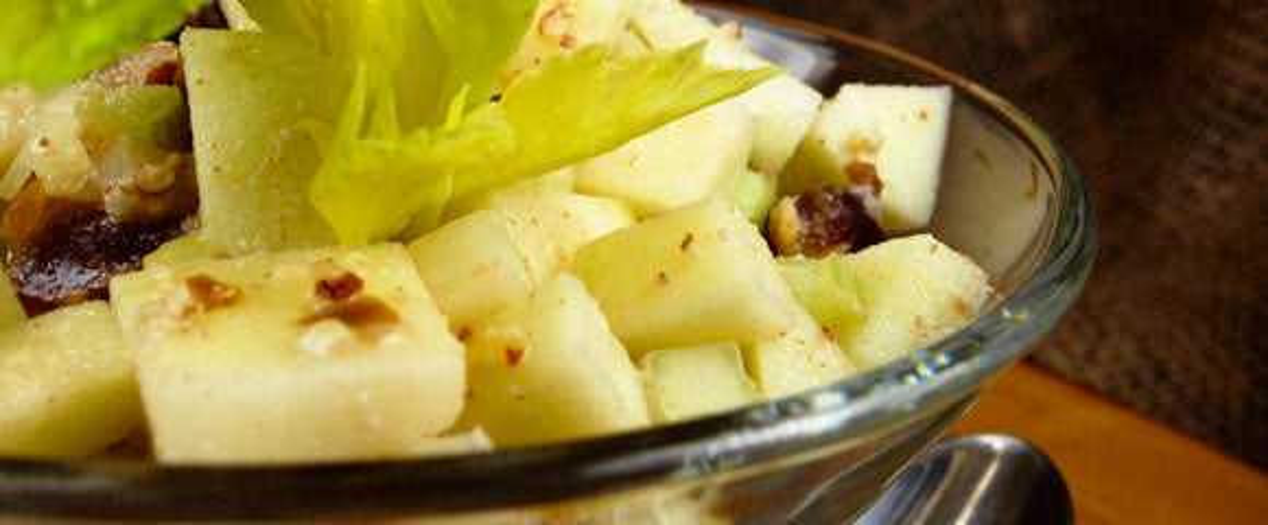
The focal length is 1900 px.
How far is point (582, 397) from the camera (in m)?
0.121
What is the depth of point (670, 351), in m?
0.133
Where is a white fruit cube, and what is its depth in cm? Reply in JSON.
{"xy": [291, 355], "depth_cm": 11.2}
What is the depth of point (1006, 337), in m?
0.129
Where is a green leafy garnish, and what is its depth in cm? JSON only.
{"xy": [602, 106], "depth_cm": 13.4}
